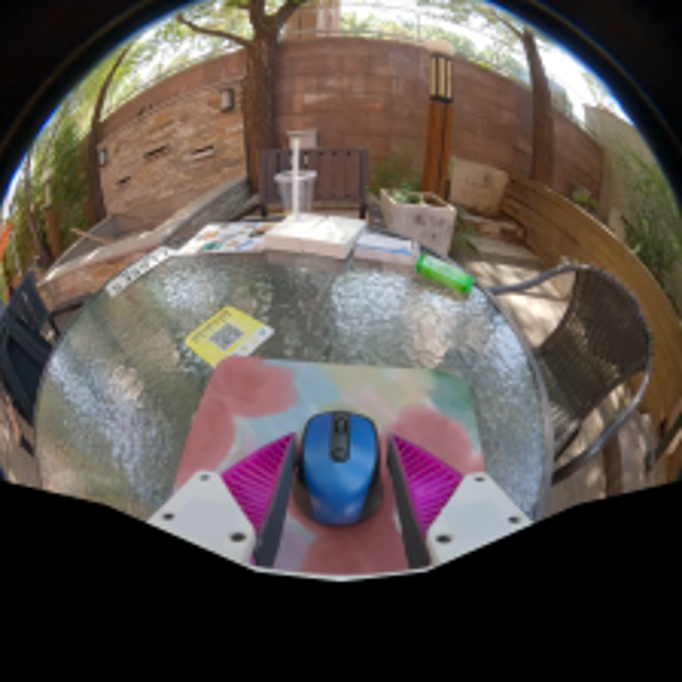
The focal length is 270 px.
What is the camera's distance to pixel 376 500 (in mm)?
156

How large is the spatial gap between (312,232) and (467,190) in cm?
323.9

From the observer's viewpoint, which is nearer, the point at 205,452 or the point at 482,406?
the point at 205,452

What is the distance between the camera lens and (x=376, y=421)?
0.217 m

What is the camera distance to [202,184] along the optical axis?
254.8 cm

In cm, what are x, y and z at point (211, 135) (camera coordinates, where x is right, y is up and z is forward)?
(-152.6, 240.4, 210.0)

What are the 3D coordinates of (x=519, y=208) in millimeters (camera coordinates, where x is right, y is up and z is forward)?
(2184, 1619, 2412)

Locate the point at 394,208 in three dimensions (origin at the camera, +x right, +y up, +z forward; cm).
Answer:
(31.8, 79.5, 145.0)

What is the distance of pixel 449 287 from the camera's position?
365 millimetres

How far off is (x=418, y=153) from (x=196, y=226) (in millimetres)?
2669

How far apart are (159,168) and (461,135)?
3890 mm

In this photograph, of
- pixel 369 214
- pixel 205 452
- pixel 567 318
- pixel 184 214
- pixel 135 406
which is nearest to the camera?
pixel 205 452

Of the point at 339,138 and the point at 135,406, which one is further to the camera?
the point at 339,138

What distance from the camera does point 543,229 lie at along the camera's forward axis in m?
2.065

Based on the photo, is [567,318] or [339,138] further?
[339,138]

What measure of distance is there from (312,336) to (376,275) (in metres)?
0.153

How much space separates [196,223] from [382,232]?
1828 mm

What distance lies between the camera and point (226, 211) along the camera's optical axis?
216.4 centimetres

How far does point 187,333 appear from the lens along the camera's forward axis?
29.1 centimetres

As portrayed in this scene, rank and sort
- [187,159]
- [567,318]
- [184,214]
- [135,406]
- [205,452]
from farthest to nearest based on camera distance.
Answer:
[187,159] > [184,214] > [567,318] > [135,406] > [205,452]

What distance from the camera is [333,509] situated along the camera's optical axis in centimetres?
13.8

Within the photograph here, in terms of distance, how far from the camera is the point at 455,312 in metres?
0.326

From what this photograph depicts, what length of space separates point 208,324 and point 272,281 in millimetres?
113
